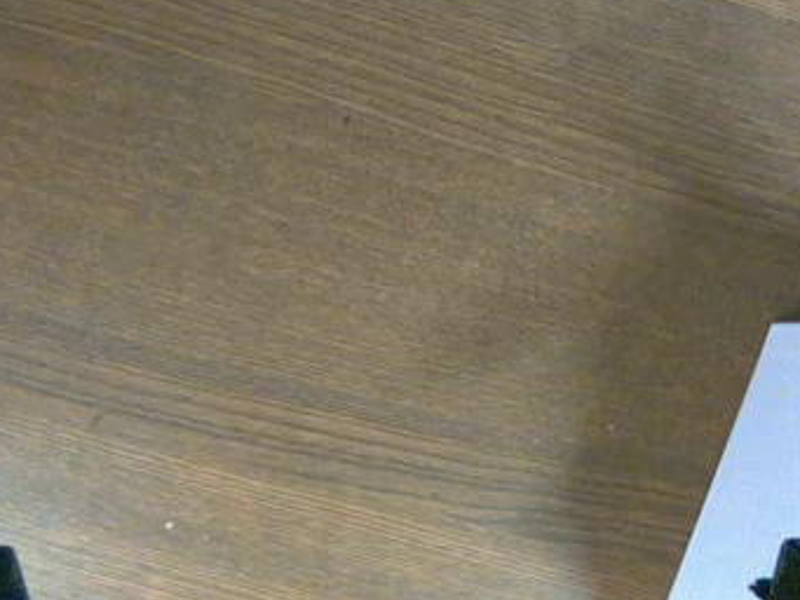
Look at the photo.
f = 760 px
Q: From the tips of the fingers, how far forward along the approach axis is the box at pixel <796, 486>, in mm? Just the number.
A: 167
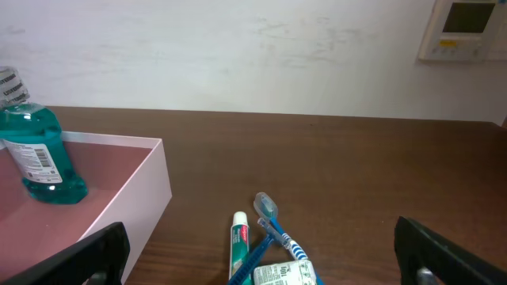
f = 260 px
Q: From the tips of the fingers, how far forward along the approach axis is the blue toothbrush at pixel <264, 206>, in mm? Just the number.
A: 187
